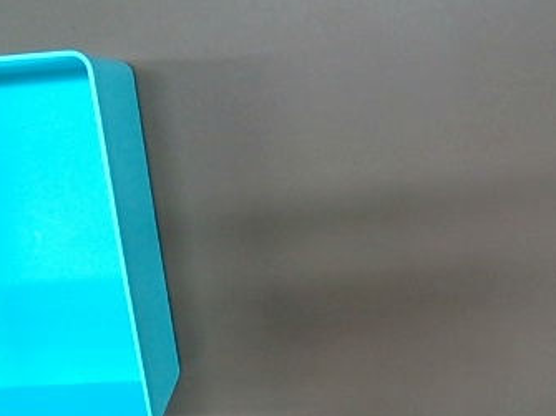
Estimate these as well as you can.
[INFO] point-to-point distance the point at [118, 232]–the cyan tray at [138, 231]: 4.5 cm
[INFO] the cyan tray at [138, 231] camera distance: 53.8 cm
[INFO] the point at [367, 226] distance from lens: 56.9 cm
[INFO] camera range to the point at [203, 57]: 55.3 cm
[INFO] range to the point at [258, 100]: 55.5 cm
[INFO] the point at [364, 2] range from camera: 52.2 cm
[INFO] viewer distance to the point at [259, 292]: 59.9 cm
